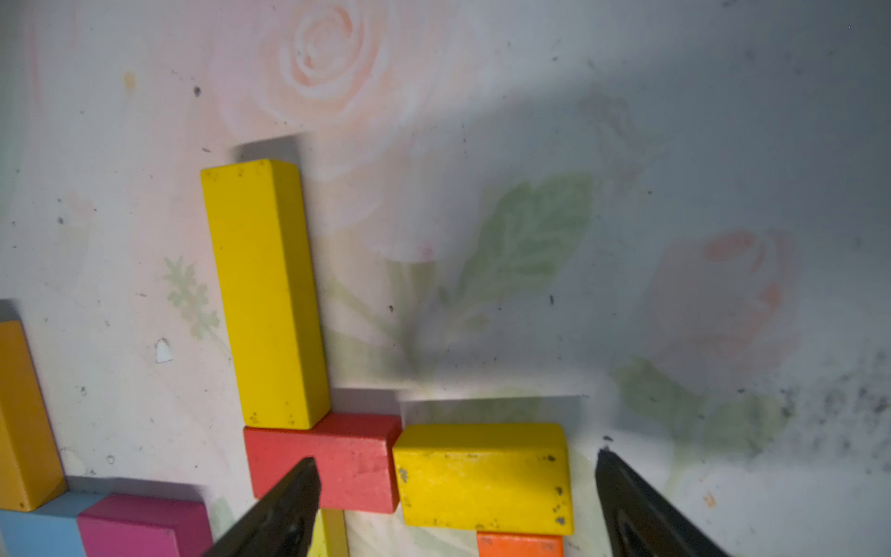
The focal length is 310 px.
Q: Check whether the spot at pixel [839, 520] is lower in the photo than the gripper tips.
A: yes
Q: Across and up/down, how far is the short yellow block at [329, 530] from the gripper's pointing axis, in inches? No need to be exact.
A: 2 inches left, 2 inches down
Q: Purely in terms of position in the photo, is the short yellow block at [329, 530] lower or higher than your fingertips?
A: lower
